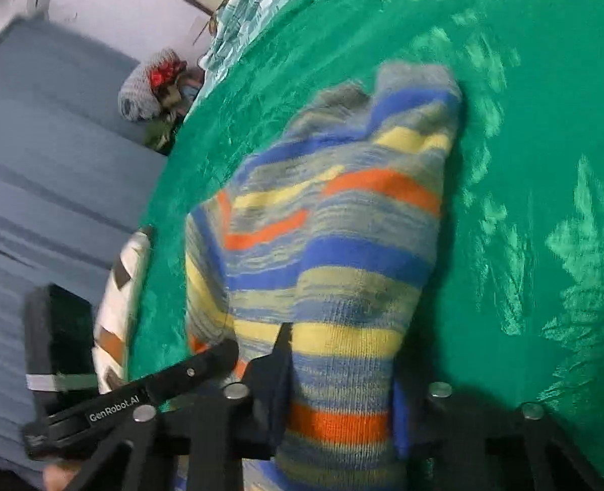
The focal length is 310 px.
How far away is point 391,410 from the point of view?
0.08 m

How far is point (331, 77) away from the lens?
0.20 m

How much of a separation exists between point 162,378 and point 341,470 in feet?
0.46

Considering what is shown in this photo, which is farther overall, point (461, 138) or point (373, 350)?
point (461, 138)

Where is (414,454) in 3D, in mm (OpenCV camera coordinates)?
(25, 50, 58)

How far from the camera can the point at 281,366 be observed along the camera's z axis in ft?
0.29

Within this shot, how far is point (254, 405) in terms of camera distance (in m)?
0.07

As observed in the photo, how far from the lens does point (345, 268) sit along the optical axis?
0.293 ft

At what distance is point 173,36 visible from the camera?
1.65 metres

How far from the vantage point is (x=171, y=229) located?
1.535 ft

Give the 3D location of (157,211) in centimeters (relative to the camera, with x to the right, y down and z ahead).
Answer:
(-36.6, -8.6, 72.0)

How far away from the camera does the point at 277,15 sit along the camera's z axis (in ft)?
2.04

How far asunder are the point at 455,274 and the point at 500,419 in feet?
0.16

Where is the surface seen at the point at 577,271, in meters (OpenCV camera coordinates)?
(0.073, 0.007, 0.059)

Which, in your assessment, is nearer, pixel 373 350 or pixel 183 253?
pixel 373 350

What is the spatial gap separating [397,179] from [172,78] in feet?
7.15

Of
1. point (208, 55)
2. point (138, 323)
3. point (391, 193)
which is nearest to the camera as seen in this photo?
point (391, 193)

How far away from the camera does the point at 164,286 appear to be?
379 mm

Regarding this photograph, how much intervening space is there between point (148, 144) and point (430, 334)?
2212 millimetres

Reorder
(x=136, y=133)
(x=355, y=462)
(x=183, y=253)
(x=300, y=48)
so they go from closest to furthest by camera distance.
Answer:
(x=355, y=462)
(x=300, y=48)
(x=183, y=253)
(x=136, y=133)

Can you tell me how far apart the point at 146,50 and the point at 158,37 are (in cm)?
18.7

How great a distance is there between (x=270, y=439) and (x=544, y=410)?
71mm

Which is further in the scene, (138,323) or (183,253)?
(138,323)
